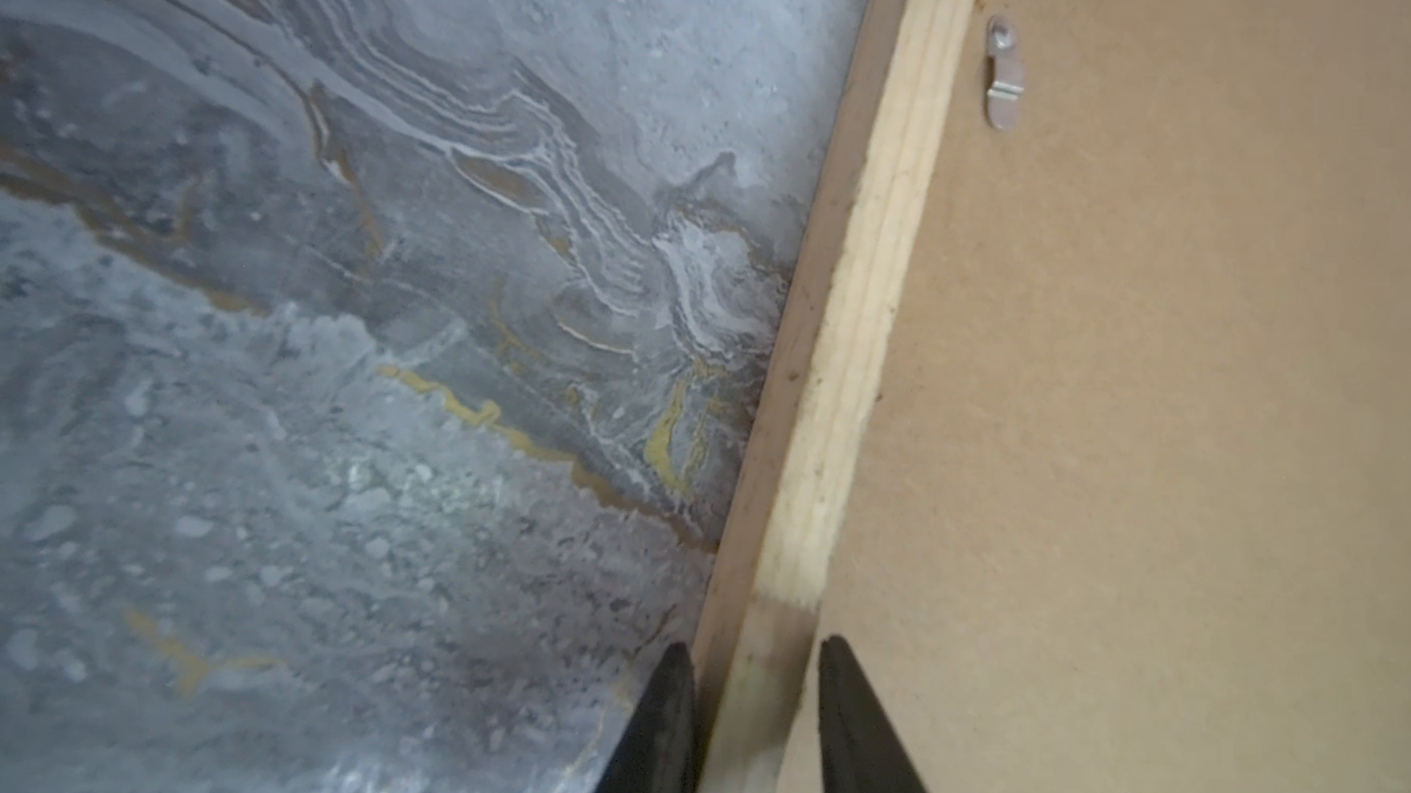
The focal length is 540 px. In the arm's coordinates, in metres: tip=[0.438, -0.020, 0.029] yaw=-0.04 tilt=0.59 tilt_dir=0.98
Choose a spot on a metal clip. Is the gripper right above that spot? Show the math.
Metal clip: at (1005, 90)
Spot straight below the gripper: (751, 675)
Gap right in the image ≈ 0.069 m
Gap up in the image ≈ 0.112 m
Image right, in the arm's axes = (cos(yaw), sin(yaw)) = (cos(-0.04), sin(-0.04)) = (0.999, -0.040)
Image up, in the arm's axes = (-sin(yaw), cos(yaw)) = (0.040, 0.999)
Move = gap right × image right + gap up × image up = 0.069 × (0.999, -0.040) + 0.112 × (0.040, 0.999) = (0.073, 0.109) m
Target = tip + move = (0.438, -0.020) + (0.073, 0.109) = (0.511, 0.089) m
Length of the move = √(0.073² + 0.109²) = 0.131 m
Lined up (within 0.02 m)? 0.131 ≥ 0.02, so no
